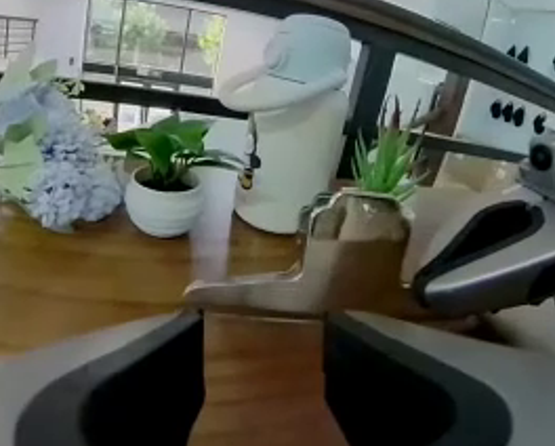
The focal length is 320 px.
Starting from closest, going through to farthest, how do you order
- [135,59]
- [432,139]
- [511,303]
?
1. [511,303]
2. [432,139]
3. [135,59]

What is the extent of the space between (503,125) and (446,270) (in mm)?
4533

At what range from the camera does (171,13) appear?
423.3cm

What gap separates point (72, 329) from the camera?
14.8 cm

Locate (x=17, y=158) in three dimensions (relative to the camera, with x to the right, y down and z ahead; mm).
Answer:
(-190, -40, 189)

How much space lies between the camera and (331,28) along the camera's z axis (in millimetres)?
215

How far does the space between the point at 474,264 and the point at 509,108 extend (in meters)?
4.514

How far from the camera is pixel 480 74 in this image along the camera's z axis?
0.578 metres

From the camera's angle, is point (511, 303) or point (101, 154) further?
point (101, 154)

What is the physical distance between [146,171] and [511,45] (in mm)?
4754

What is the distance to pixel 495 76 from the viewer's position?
1.935 feet

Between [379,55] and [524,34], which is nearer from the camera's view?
[379,55]

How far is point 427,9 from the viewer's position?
2.566 meters

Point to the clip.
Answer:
(312, 261)

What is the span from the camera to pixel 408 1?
2714 mm

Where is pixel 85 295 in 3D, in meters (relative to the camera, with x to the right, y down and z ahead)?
(-0.111, 0.046, 0.169)

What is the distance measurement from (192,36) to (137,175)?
524.2cm

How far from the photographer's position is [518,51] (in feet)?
10.051
